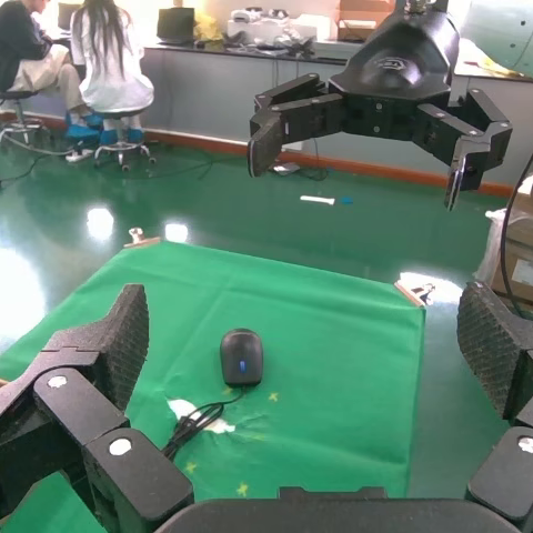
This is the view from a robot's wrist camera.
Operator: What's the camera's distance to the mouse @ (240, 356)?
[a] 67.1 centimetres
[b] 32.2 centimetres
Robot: [a] 67.1 centimetres
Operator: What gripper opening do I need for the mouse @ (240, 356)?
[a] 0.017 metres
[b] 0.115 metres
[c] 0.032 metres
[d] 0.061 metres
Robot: [d] 0.061 metres
